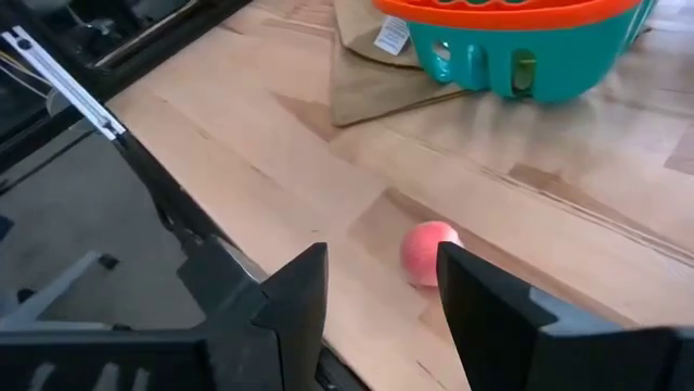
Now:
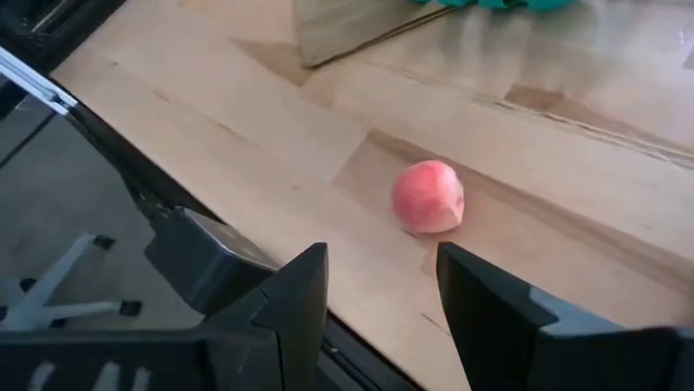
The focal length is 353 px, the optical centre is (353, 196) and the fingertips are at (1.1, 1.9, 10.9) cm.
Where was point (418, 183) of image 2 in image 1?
[424, 239]
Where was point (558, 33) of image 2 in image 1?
[560, 124]
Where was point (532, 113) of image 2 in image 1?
[531, 190]
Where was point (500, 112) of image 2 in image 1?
[502, 185]
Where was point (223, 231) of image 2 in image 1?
[248, 262]
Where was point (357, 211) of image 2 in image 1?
[367, 259]
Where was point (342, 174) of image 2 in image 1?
[357, 224]
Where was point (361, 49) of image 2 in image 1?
[386, 116]
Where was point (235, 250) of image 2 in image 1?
[259, 279]
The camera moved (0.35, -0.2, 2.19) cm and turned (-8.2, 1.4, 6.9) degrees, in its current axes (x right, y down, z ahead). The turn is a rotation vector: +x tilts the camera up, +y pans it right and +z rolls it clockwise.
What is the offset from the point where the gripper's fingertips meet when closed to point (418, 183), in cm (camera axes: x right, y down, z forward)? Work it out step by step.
Match in image 1: (424, 239)
Lens distortion: small
Corrected for the turn = (424, 239) rotated by (8.2, -1.4, -6.9) degrees = (416, 180)
Shift in y = 180 - 183 = -3 px, too small to triangulate
Depth ≈ 14.9 cm
Right of the camera = (x - centre x) · depth / focal length = (418 - 353) · 14.9 / 353 = 2.7 cm
Down from the camera = (y - centre y) · depth / focal length = (183 - 196) · 14.9 / 353 = -0.5 cm
Offset = (right, down, depth) - fingertips = (2.7, -0.5, 14.9) - (1.1, 1.9, 10.9) = (1.6, -2.4, 4.0) cm
Between the fingers? no
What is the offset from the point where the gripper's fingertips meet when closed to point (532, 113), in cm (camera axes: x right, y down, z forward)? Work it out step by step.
Match in image 1: (531, 190)
Lens distortion: small
Corrected for the turn = (531, 190) rotated by (8.2, -1.4, -6.9) degrees = (518, 118)
Shift in x = 518 - 532 = -14 px
Pixels from centre = 518 - 353 = 165 px
Depth = (focal length · move right - pixels from centre · move ahead) / shift = (353 · 0.35 - 165 · 2.19) / (-14) = (123.55 - 361.35) / (-14) = -237.8 / (-14) = 17.0 cm
Right of the camera = (x - centre x) · depth / focal length = (532 - 353) · 17.0 / 353 = 8.6 cm
Down from the camera = (y - centre y) · depth / focal length = (113 - 196) · 17.0 / 353 = -4.0 cm
Offset = (right, down, depth) - fingertips = (8.6, -4.0, 17.0) - (1.1, 1.9, 10.9) = (7.5, -5.9, 6.1) cm
Between the fingers? no
